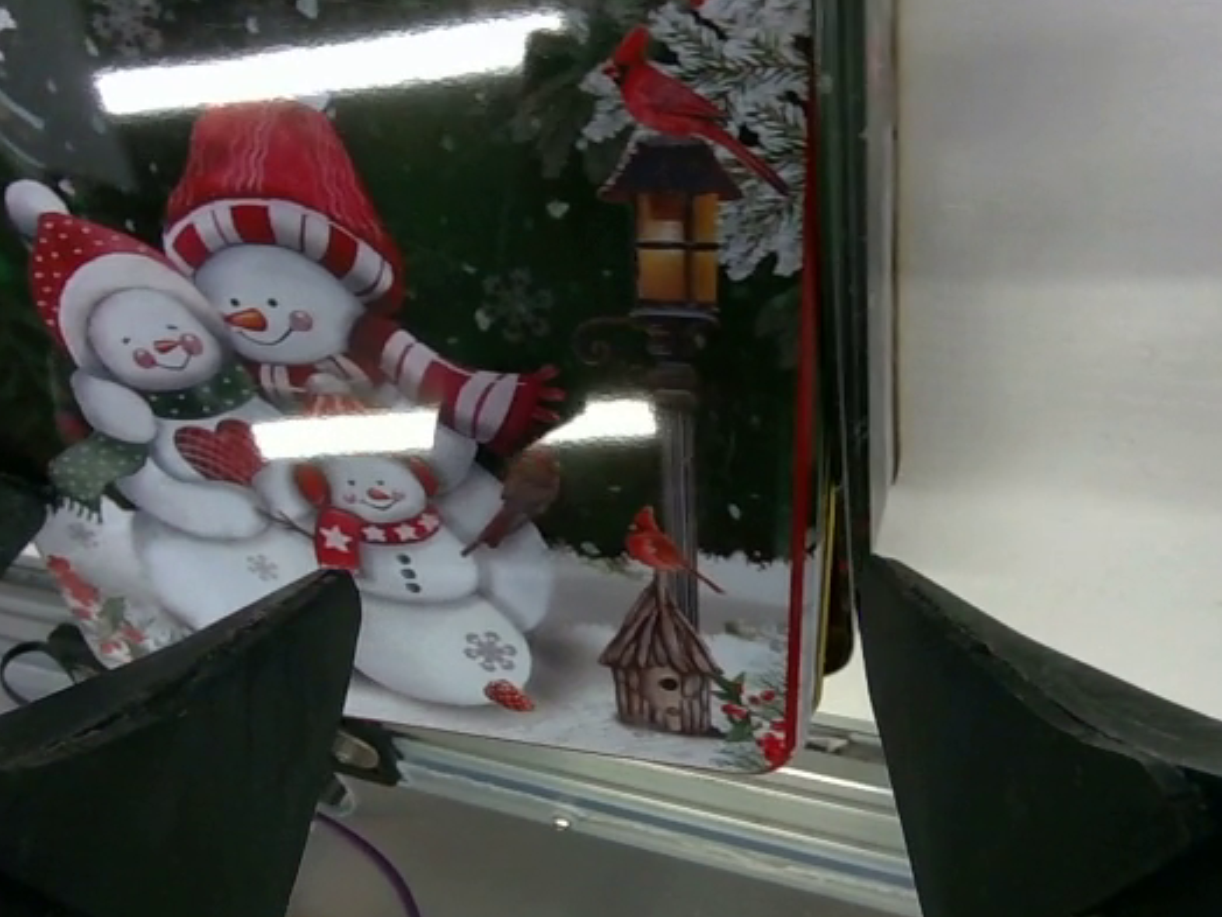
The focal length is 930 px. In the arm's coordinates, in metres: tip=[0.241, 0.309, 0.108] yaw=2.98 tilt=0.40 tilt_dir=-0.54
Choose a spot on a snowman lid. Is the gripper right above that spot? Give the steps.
Snowman lid: at (82, 260)
Where the gripper would land: (629, 541)
Gap right in the picture: about -0.094 m
Gap up in the picture: about 0.039 m
Picture right, in the arm's axes = (cos(yaw), sin(yaw)) = (cos(2.98), sin(2.98)) = (-0.987, 0.161)
Picture up, in the arm's axes = (-sin(yaw), cos(yaw)) = (-0.161, -0.987)
Move = gap right * picture right + gap up * picture up = -0.094 * (-0.987, 0.161) + 0.039 * (-0.161, -0.987) = (0.086, -0.054) m
Target = tip + move = (0.241, 0.309) + (0.086, -0.054) = (0.327, 0.255) m
Length of the move = sqrt(0.086^2 + (-0.054)^2) = 0.102 m
Lined up (within 0.02 m)? 0.102 >= 0.02, so no
